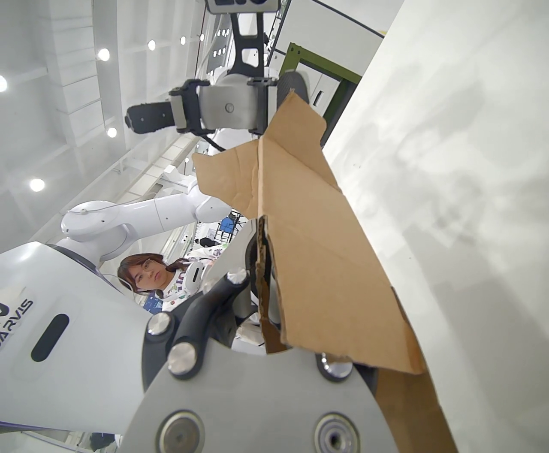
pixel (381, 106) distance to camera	332 mm.
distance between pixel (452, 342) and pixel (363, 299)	133 mm.
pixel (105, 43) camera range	3612 mm.
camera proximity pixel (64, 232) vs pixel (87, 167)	Pixel (64, 232).
